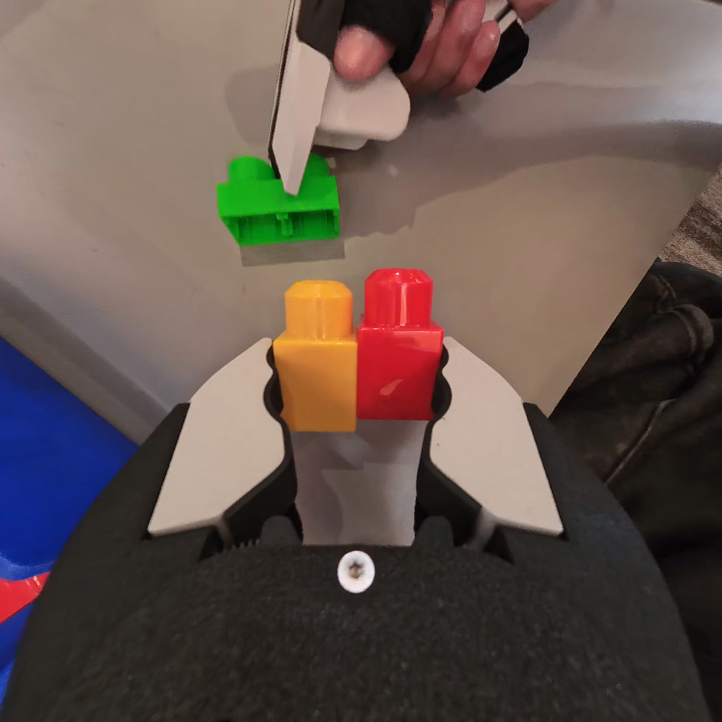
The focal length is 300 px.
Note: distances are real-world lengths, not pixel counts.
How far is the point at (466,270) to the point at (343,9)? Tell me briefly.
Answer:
Best guess: 134 millimetres.
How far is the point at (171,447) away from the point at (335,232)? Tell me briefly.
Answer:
151 millimetres
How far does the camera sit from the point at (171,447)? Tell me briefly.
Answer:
75 millimetres.
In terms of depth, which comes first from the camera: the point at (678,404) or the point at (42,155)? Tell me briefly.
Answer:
The point at (42,155) is closer to the camera.
